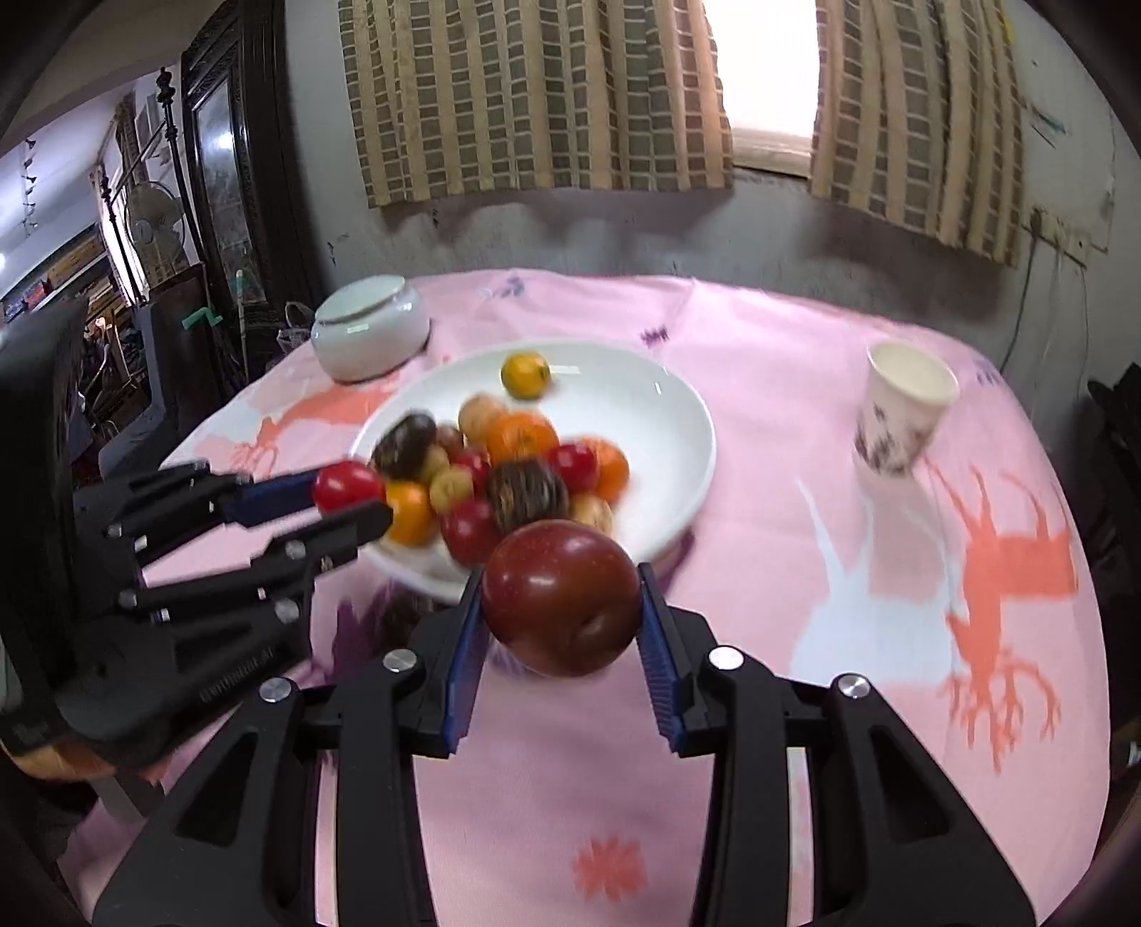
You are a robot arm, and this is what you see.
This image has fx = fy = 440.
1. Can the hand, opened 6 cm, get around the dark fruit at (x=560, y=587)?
Yes.
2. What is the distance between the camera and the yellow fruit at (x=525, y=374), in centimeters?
34.0
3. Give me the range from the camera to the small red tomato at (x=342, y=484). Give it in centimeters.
15.5
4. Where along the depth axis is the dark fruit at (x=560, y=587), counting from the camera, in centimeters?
9.1
